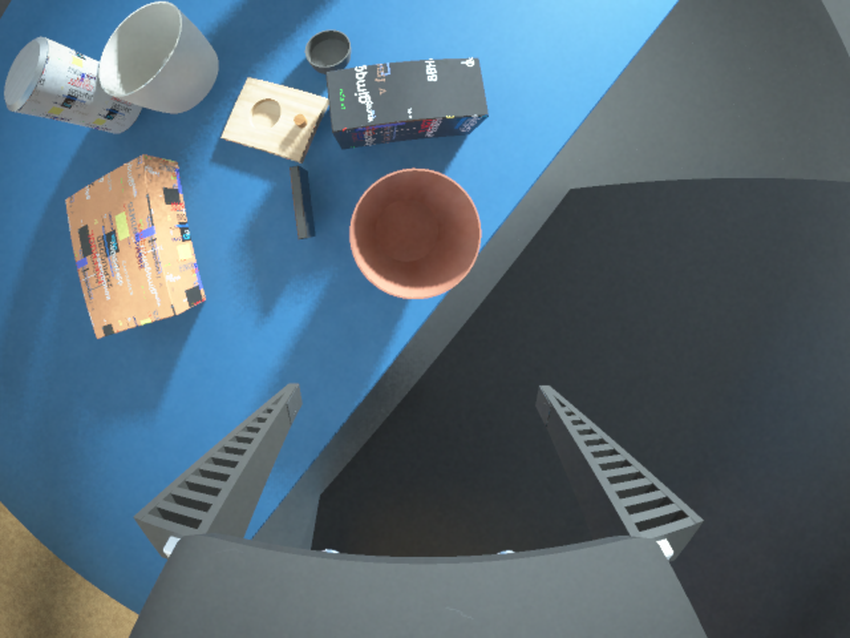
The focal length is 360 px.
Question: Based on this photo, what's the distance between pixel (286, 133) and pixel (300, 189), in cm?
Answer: 5.5

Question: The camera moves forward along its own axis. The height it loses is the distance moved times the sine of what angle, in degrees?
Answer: 73

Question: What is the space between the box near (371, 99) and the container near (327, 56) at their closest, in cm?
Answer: 2.2

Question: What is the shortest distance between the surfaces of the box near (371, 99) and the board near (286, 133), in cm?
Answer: 0.5

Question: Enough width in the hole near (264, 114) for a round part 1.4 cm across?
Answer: yes

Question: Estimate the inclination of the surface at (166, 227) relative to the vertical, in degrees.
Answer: 0

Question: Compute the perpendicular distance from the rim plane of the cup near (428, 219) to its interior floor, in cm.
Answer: 7.8

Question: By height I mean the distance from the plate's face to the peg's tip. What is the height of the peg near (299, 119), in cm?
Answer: 1.0

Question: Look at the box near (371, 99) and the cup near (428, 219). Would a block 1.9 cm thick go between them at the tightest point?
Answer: yes

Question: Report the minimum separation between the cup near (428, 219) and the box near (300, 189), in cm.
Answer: 3.9

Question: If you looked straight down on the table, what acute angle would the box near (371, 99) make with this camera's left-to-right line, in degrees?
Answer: 8

